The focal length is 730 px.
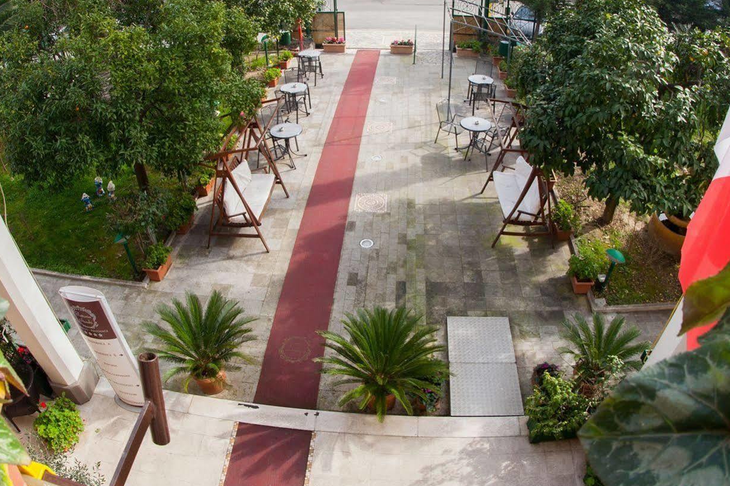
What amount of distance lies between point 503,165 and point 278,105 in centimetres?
467

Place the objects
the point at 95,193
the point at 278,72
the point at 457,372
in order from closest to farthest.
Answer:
1. the point at 457,372
2. the point at 95,193
3. the point at 278,72

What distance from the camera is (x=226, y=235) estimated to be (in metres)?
12.2

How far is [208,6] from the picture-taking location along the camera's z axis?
11.3 m

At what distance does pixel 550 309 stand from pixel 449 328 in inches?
61.1

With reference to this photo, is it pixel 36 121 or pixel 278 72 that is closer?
pixel 36 121

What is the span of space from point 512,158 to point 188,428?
8863 mm

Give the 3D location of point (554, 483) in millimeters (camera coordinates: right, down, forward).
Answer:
(2023, 2559, 7996)

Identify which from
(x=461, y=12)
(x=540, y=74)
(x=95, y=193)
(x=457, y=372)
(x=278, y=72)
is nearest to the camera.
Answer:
(x=457, y=372)

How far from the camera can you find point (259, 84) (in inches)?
478

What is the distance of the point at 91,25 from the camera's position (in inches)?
411

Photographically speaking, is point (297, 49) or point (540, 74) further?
point (297, 49)

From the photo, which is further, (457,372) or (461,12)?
(461,12)

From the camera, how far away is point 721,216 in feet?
10.5

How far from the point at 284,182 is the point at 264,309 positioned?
378 centimetres

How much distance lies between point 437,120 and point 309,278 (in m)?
6.64

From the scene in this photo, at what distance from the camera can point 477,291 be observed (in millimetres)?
10805

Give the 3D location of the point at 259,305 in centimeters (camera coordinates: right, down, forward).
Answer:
(-154, 90, 1075)

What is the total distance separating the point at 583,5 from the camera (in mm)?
14401

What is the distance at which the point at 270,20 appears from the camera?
665 inches

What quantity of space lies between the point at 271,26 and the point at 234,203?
22.6 feet

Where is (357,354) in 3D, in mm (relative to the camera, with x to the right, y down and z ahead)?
(-91, 1300, 8681)

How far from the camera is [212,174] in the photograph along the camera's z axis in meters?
13.2
